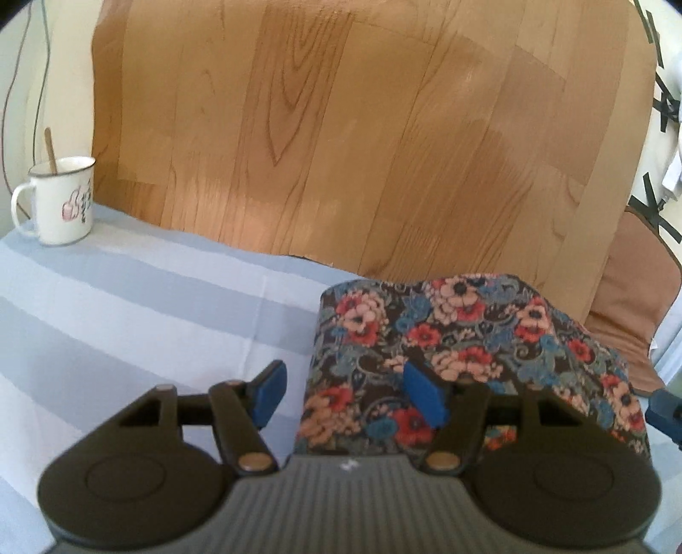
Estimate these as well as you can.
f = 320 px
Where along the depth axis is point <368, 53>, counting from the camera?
11in
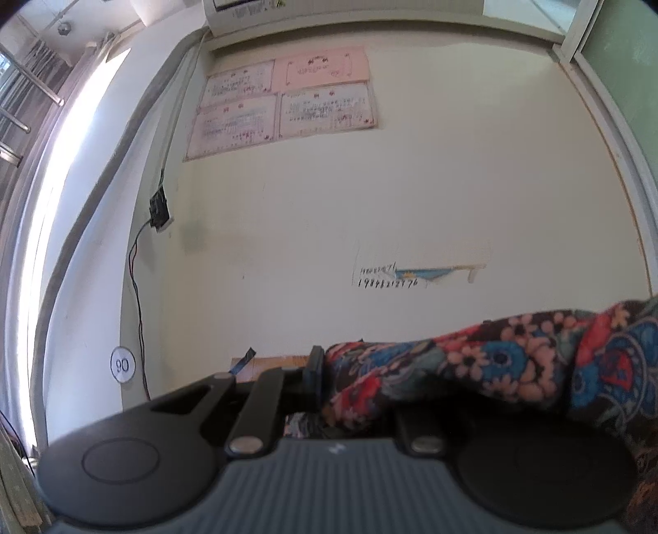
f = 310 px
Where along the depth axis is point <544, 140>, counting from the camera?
25in
